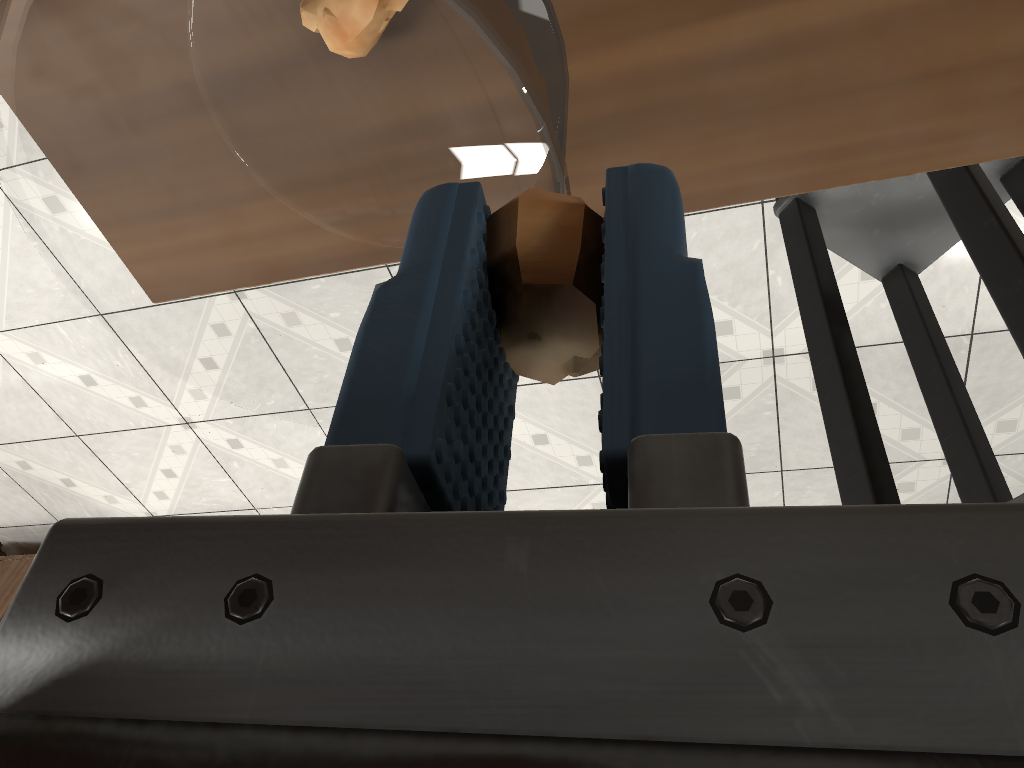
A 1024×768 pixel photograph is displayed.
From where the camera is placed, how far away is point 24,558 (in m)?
2.200

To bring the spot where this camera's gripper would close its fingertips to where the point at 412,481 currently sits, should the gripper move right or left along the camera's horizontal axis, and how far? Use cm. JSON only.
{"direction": "left", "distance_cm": 1.9}

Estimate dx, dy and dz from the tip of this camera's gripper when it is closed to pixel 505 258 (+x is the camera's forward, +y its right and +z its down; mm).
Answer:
(-17, -9, 2)

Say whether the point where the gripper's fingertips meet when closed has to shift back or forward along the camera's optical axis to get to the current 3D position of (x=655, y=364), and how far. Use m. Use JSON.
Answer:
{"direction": "back", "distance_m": 0.044}

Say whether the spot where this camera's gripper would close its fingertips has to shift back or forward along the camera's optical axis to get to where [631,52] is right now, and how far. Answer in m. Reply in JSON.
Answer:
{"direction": "forward", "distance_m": 0.111}

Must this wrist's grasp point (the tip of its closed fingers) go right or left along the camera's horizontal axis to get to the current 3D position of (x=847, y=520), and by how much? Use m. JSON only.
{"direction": "right", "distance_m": 0.020}

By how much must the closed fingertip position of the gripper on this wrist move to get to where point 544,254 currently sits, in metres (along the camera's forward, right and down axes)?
(-0.020, -0.003, 0.002)

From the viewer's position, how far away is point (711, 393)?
0.083m

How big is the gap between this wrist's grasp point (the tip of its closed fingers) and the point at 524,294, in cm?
1.9

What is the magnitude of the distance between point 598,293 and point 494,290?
0.016 meters

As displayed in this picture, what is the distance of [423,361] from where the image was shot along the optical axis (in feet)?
0.309

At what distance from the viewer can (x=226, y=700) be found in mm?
63

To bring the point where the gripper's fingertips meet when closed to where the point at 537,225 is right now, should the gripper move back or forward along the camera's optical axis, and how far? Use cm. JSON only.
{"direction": "back", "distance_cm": 1.8}

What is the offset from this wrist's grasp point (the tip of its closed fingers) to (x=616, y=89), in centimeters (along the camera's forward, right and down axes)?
(12.0, 2.6, -7.7)

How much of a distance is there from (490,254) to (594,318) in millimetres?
19

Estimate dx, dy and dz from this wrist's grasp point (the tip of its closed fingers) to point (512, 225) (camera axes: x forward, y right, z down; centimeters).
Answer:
(-1.7, -0.8, -0.3)

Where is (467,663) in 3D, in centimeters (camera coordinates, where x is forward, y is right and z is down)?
(6.2, -0.4, 2.3)

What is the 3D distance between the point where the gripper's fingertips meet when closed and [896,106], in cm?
17.4

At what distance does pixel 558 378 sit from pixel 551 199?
32mm

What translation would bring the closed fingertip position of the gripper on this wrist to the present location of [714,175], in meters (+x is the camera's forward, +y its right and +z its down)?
(0.136, 0.063, -0.053)
